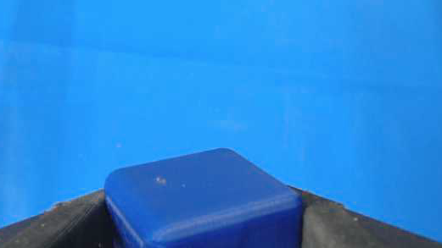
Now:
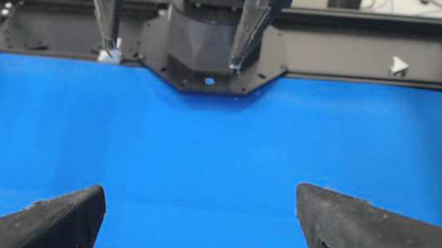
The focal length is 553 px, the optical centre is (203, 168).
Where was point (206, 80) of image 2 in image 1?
out of view
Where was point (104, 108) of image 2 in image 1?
out of view
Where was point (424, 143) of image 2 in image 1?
out of view
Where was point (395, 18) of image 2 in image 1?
out of view
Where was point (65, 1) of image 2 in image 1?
out of view
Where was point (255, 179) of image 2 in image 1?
[249, 19]
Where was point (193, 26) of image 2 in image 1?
out of view
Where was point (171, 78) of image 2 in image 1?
out of view
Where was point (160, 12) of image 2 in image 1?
out of view
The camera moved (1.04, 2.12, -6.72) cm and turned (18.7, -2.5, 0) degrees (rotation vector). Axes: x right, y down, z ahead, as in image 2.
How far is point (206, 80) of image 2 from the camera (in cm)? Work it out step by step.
Same point in image 1: out of view, so can't triangulate
Depth by eye ≈ 69.7 cm
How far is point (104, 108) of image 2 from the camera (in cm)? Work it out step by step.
Same point in image 1: out of view, so can't triangulate
Depth by eye ≈ 67.4 cm
